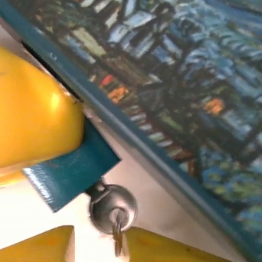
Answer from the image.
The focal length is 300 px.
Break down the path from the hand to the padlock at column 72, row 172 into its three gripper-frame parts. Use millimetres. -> Shift 8 mm left, 23 mm up and 3 mm forward.
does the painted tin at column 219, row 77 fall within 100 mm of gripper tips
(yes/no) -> yes
